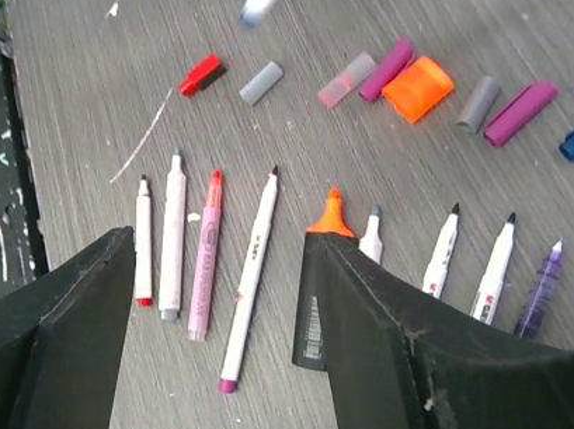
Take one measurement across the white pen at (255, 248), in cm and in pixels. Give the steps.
Physical size ≈ 13.2 cm
Endpoints: (225, 391), (273, 169)
Apparent size = √((273 - 225)² + (391 - 169)²) = 227 px
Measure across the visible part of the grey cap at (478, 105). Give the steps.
Physical size ≈ 3.1 cm
Endpoints: (466, 127), (493, 79)
Apparent size = √((493 - 466)² + (127 - 79)²) = 55 px
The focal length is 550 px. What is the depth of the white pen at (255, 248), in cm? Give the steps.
Distance = focal length × physical size / apparent size = 550 × 13.2 / 227 = 32.0 cm
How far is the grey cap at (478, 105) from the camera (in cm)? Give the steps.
Distance = focal length × physical size / apparent size = 550 × 3.1 / 55 = 31.0 cm
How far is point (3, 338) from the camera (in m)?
0.075
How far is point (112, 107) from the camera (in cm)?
40.7
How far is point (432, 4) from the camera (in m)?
0.335
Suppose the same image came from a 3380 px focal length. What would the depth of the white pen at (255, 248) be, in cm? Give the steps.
Distance = focal length × physical size / apparent size = 3380 × 13.2 / 227 = 196.5 cm
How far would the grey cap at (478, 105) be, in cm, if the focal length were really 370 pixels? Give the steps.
Distance = focal length × physical size / apparent size = 370 × 3.1 / 55 = 20.9 cm
